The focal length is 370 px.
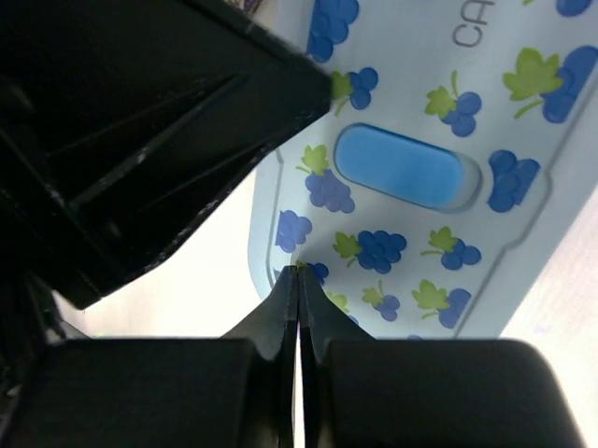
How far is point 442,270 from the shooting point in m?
0.12

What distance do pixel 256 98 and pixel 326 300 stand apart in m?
0.06

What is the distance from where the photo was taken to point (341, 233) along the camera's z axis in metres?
0.13

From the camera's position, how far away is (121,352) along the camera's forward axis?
0.03 metres

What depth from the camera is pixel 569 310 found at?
15.3 centimetres

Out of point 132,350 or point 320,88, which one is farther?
point 320,88

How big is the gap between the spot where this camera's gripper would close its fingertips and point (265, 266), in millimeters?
17

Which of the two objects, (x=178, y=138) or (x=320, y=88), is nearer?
(x=178, y=138)

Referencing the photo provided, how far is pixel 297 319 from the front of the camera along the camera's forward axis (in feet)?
0.31

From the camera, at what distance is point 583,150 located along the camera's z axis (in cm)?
9.1

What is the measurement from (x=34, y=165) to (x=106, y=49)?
25 millimetres

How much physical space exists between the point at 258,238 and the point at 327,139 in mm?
53

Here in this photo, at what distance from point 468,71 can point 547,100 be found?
20 millimetres

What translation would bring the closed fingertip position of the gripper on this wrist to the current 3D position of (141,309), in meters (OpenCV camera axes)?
(-0.140, 0.052, 0.171)

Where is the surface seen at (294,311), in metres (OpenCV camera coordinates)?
(-0.002, 0.022, 0.098)

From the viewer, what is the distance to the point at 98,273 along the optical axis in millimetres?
69

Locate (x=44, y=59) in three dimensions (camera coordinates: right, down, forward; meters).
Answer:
(-0.041, -0.027, 0.057)

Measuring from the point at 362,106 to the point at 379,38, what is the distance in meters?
0.02

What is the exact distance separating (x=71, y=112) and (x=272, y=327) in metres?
0.06

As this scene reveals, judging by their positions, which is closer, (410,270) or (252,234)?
(410,270)

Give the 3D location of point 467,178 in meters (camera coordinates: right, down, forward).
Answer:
(0.048, -0.014, 0.106)

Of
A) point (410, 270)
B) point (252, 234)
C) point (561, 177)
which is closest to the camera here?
point (561, 177)

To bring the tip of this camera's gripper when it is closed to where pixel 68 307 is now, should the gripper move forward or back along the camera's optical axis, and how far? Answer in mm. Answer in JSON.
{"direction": "forward", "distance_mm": 248}

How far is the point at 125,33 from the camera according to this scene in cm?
6.3

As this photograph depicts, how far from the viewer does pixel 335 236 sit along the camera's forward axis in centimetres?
13.5

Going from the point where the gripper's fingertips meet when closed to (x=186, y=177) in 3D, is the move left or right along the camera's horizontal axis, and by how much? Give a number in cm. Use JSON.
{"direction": "left", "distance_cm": 2.6}

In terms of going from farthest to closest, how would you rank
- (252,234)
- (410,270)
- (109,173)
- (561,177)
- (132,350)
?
(252,234), (410,270), (561,177), (109,173), (132,350)
